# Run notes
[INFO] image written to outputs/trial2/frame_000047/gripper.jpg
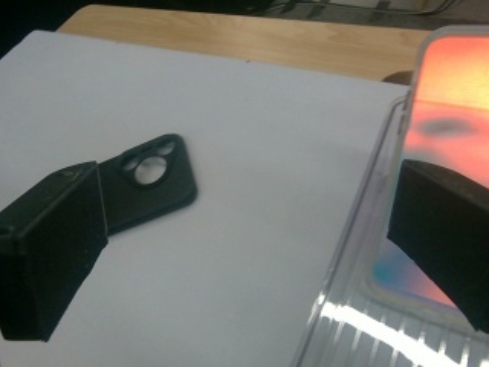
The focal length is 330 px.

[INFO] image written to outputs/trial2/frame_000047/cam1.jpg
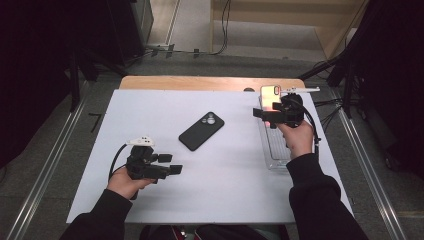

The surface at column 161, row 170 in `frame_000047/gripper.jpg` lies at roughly 29 cm from the camera.
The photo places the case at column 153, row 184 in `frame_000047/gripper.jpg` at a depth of 27 cm.
